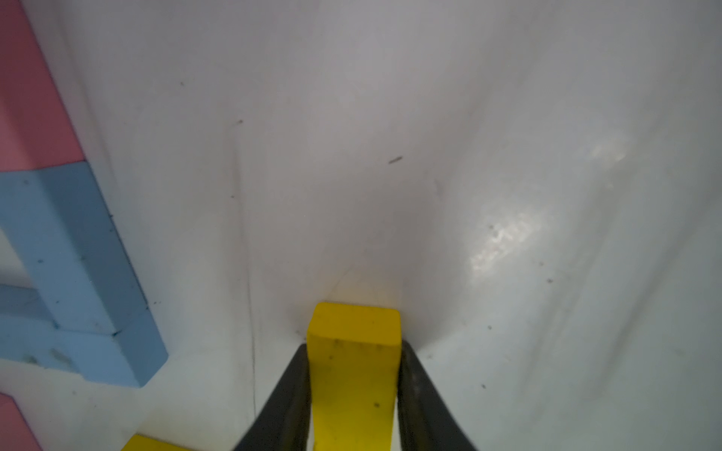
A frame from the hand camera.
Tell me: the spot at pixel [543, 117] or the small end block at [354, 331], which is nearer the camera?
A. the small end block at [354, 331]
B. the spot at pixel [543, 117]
B. the spot at pixel [543, 117]
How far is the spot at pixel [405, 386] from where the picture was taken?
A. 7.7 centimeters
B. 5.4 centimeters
A. 7.7 centimeters
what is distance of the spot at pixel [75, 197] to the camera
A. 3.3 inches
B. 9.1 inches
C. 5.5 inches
A. 3.3 inches
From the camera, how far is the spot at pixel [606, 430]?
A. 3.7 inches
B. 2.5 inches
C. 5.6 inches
A. 3.7 inches
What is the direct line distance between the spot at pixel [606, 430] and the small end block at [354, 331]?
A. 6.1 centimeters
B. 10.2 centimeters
B. 10.2 centimeters
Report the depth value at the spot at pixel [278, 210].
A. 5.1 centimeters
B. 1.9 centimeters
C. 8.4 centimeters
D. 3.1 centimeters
C. 8.4 centimeters
